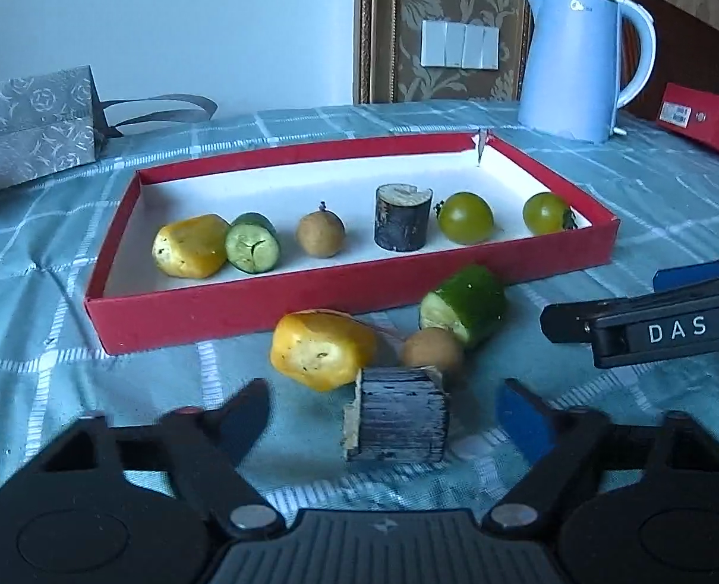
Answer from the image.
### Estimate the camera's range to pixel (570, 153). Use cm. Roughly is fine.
50 cm

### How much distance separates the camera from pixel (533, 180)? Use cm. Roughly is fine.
34 cm

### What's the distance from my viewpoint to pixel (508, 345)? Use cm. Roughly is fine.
21 cm

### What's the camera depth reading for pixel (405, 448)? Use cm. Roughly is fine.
14 cm

